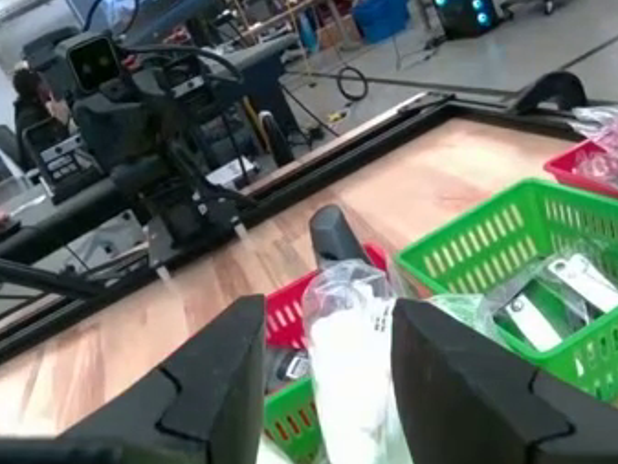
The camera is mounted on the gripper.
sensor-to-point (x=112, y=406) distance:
6 cm
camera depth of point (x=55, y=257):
105 cm
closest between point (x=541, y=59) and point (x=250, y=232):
point (x=250, y=232)
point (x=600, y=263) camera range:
36 cm
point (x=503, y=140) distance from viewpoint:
64 cm
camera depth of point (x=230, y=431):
7 cm
